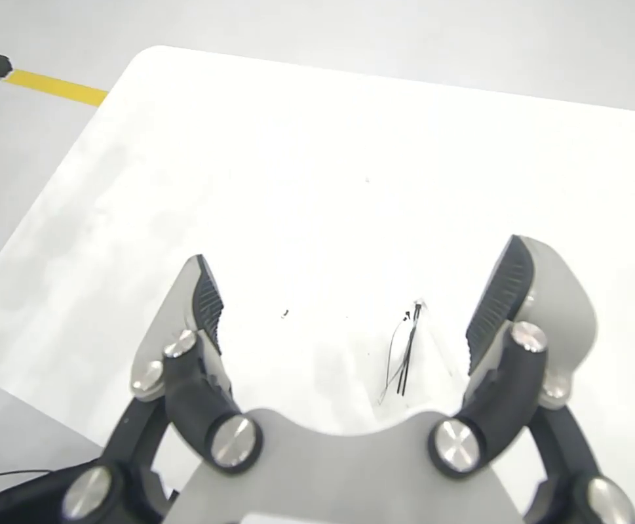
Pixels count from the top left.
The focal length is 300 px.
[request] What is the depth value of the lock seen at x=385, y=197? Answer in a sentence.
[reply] The camera can't see the lock from here.
[request] Find a desk and give the pixel.
[reply] x=297, y=142
[request] The surface at x=288, y=65 from the surface at x=478, y=433, distance? Tell me briefly.
[reply] approx 57.9cm
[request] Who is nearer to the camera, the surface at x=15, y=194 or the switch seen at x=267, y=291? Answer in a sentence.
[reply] This image doesn't seem to have a switch in it.
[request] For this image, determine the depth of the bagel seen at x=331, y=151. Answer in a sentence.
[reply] I'd need a view that shows the bagel, and this one doesn't.
